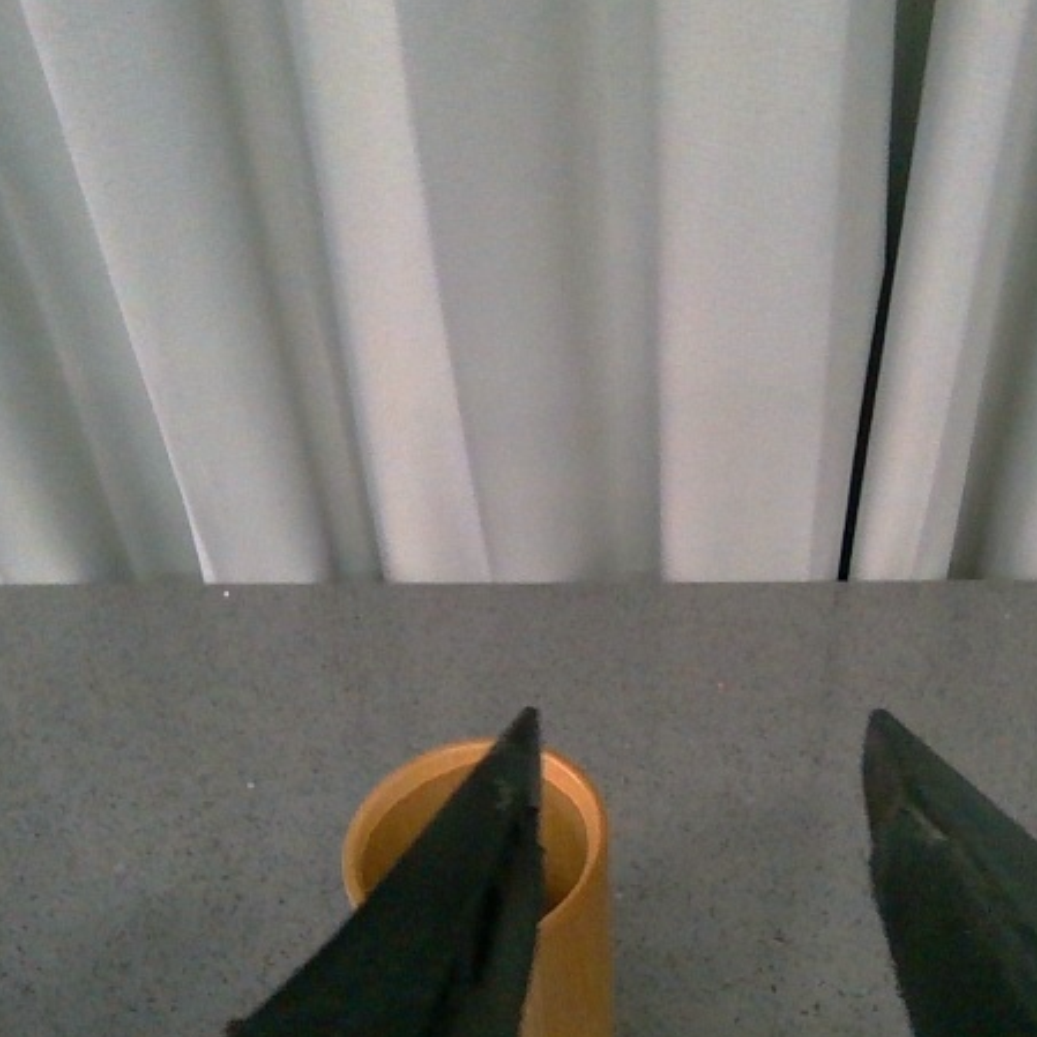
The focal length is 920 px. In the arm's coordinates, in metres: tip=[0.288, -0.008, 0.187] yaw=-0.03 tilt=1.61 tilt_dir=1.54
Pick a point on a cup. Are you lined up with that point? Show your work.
Cup: pixel (585, 1035)
Spot straight below the gripper: below the image
Error right in the image ≈ -0.025 m
Error up in the image ≈ 0.107 m
Image right, in the arm's axes = (cos(yaw), sin(yaw)) = (cos(-0.03), sin(-0.03)) = (1.000, -0.030)
Image up, in the arm's axes = (-sin(yaw), cos(yaw)) = (0.030, 1.000)
Move = error right · image right + error up · image up = -0.025 · (1.000, -0.030) + 0.107 · (0.030, 1.000) = (-0.022, 0.108) m
Target = tip + move = (0.288, -0.008) + (-0.022, 0.108) = (0.266, 0.100) m
Length of the move = √((-0.022)² + 0.108²) = 0.110 m
Lined up (within 0.02 m)? 0.110 ≥ 0.02, so no
